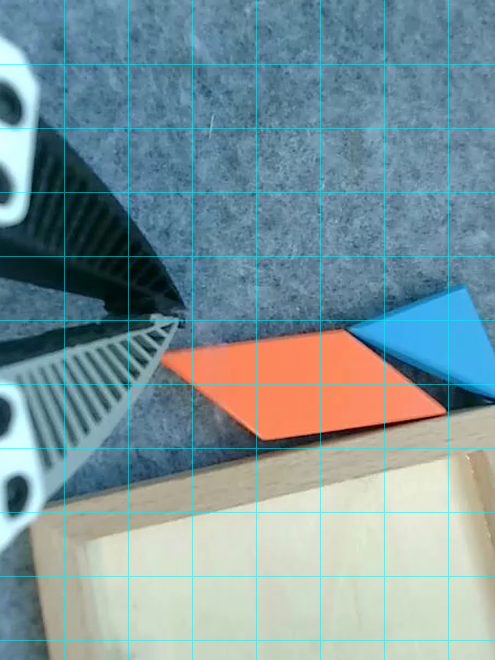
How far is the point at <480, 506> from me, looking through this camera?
It's roughly 129mm from the lens.

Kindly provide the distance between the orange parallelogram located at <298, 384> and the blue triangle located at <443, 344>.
Roughly 39mm.

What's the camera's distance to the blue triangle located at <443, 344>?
About 128mm from the camera.

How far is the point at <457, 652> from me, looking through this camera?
Around 124mm.

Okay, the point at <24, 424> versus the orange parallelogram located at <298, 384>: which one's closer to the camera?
Should be the point at <24, 424>.

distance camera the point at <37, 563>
Roughly 115mm from the viewpoint.

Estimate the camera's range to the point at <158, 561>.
Estimated at 123mm.

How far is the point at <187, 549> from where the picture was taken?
124mm from the camera.

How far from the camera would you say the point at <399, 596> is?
The point at <399, 596> sits about 125mm away.

